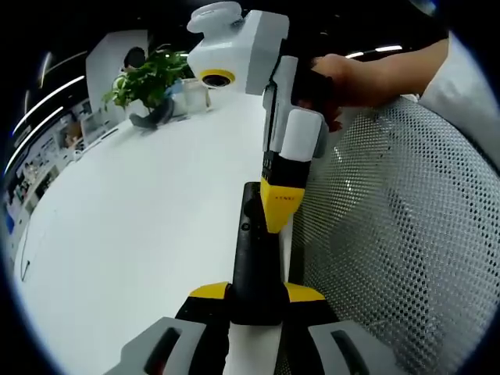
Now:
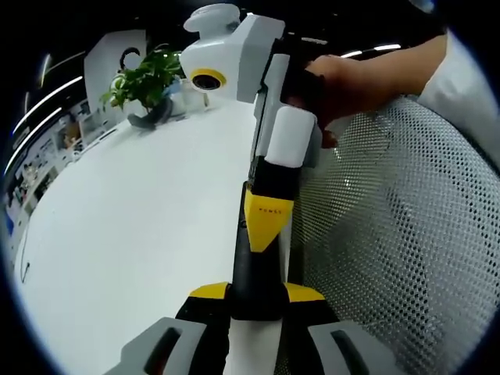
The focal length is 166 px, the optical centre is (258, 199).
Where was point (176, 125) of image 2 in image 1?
[177, 125]
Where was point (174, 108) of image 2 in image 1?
[176, 108]
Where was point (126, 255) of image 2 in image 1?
[127, 254]
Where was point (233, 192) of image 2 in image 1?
[233, 194]
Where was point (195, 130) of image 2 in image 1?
[197, 131]
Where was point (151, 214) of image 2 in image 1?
[152, 214]
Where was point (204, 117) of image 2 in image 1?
[205, 117]
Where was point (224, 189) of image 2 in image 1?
[225, 190]
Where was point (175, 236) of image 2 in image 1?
[176, 236]
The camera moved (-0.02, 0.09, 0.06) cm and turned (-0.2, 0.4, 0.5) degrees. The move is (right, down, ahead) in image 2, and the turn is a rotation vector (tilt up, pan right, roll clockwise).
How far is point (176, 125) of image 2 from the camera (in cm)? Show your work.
Same point in image 1: (177, 125)
Lens distortion: too large to triangulate
Estimated depth ≈ 42.9 cm
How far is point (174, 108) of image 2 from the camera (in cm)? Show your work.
Same point in image 1: (176, 108)
Lens distortion: too large to triangulate
Estimated depth ≈ 48.9 cm
